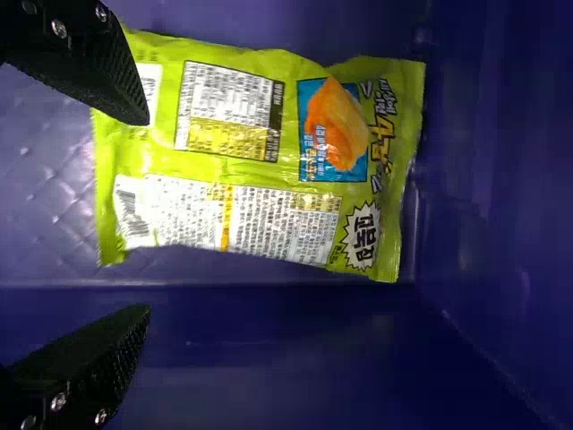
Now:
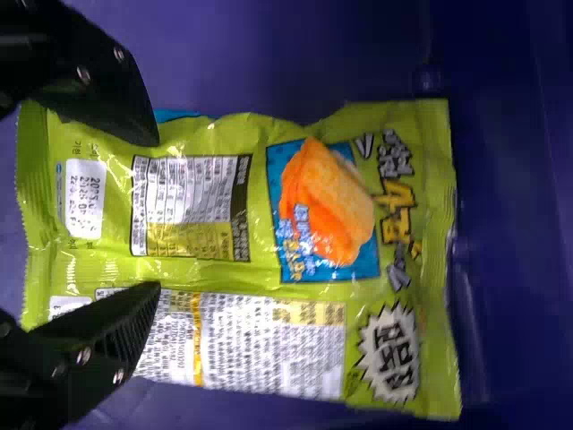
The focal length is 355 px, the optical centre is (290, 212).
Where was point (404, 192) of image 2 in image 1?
[388, 125]
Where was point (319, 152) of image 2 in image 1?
[336, 89]
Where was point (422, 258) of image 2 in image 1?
[391, 175]
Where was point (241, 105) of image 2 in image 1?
[280, 38]
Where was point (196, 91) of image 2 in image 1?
[247, 21]
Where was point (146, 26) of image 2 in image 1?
out of view
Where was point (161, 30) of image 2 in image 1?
out of view
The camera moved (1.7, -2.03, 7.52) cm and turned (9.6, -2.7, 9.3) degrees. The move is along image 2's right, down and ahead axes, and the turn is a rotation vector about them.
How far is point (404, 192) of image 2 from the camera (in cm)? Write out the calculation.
In image 1: (388, 125)
Lens distortion: small
Corrected for the turn = (388, 125) rotated by (-9.6, 2.7, -9.3) degrees = (393, 170)
Parallax in y = 170 - 192 = -22 px
Pixels from centre = 170 - 212 = -42 px
Depth = (focal length * move down - pixels from centre * move ahead) / parallax = (355 * (-2.03) - (-42) * 7.52) / (-22) = (-720.65 - (-315.84)) / (-22) = -404.81 / (-22) = 18.4 cm
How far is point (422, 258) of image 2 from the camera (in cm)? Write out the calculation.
In image 1: (391, 175)
Lens distortion: small
Corrected for the turn = (391, 175) rotated by (-9.6, 2.7, -9.3) degrees = (406, 217)
Parallax in y = 217 - 258 = -41 px
Pixels from centre = 217 - 212 = 5 px
Depth = (focal length * move down - pixels from centre * move ahead) / parallax = (355 * (-2.03) - 5 * 7.52) / (-41) = (-720.65 - 37.6) / (-41) = -758.25 / (-41) = 18.5 cm
